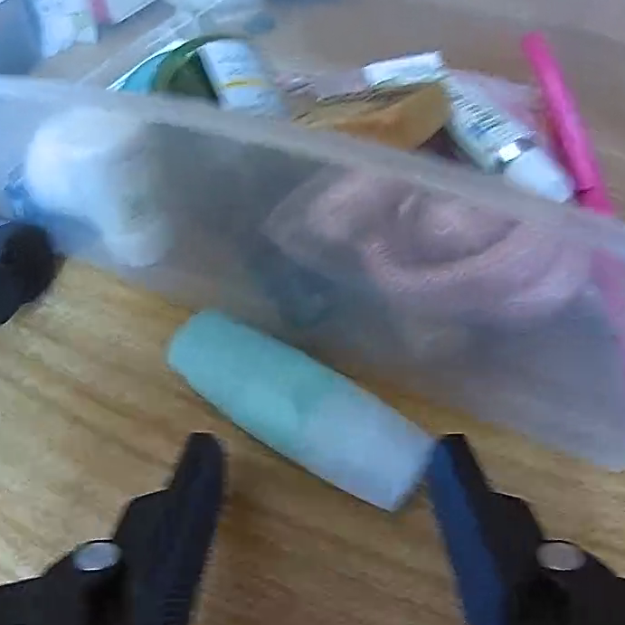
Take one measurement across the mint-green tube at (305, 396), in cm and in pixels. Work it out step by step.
Real size ≈ 2.3 cm
Edge pixels: (273, 450), (324, 365)
Apparent size = √((324 − 273)² + (450 − 365)²) = 99 px
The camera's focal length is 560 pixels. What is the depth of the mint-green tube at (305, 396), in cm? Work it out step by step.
Depth = focal length × real size ÷ apparent size = 560 × 2.3 ÷ 99 = 13.0 cm
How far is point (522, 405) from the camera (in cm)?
12.3
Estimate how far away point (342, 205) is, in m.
0.098
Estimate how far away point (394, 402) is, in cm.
14.2
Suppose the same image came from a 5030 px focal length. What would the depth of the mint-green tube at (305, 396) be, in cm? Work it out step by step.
Depth = focal length × real size ÷ apparent size = 5030 × 2.3 ÷ 99 = 116.9 cm
